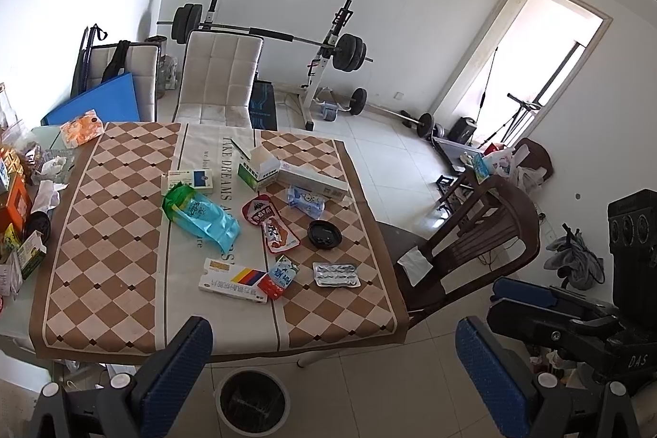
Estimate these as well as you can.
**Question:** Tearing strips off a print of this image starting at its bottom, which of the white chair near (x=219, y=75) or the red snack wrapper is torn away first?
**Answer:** The red snack wrapper.

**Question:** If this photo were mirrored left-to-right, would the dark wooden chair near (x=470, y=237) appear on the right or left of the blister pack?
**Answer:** Left.

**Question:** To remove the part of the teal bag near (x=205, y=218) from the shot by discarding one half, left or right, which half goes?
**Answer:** Left.

